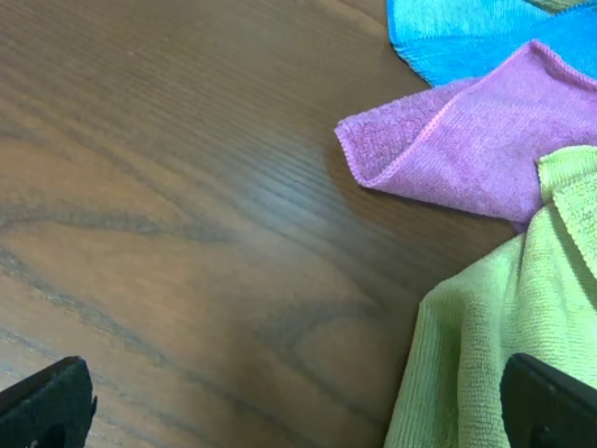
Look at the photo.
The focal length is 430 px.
Which image half, right or left, should the arm drop a lid in so it is on the other side from the part of the green cloth at <585, 295>?
Left.
Which direction, left or right, would you tug the blue cloth at <455, 37> to get it nearer the middle of the image?
Left.
If this photo were printed on thin paper, held up to a light and viewed from the back, on which side would the green cloth at <585, 295> be: left or right?
Left.
